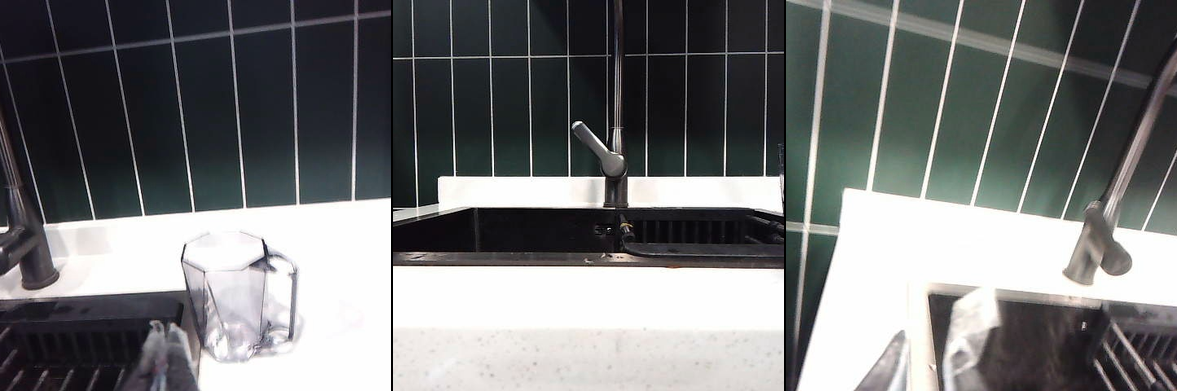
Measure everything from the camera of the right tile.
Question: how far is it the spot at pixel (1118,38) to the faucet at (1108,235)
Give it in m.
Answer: 0.270 meters.

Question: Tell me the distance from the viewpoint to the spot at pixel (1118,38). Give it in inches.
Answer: 20.3 inches.

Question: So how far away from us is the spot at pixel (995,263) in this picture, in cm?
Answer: 53.9 centimeters.

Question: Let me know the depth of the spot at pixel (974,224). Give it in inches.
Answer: 22.4 inches.

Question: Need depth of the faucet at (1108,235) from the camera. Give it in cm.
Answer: 45.6 centimeters.

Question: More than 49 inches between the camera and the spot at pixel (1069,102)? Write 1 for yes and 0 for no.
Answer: 0

